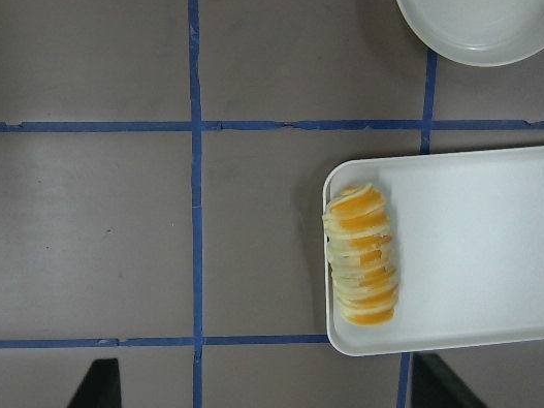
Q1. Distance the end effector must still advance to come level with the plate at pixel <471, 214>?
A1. About 353 mm

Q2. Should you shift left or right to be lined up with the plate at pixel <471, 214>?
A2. Right

